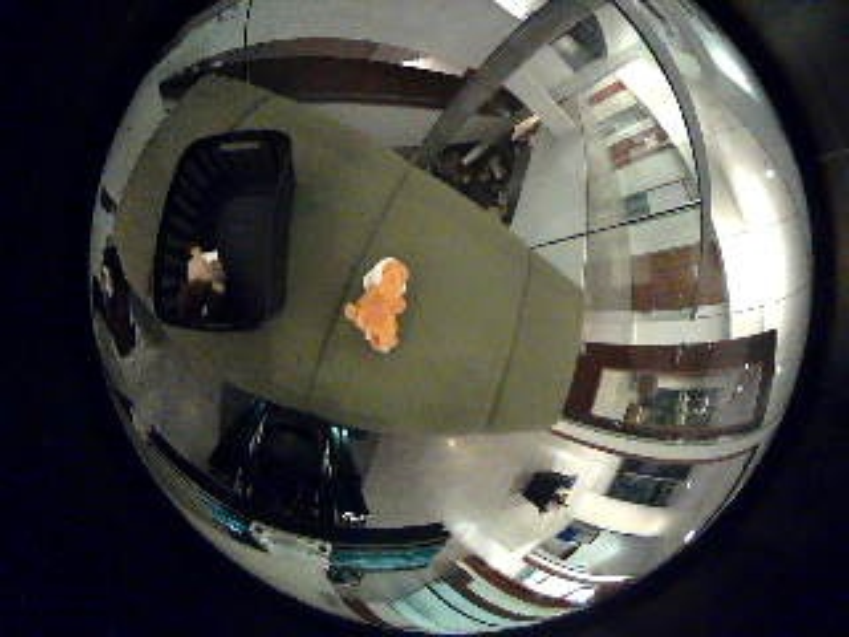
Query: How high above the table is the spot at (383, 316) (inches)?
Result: 3.5 inches
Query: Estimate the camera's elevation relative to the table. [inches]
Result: 19.6 inches
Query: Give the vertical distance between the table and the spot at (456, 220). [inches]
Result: 0.0 inches
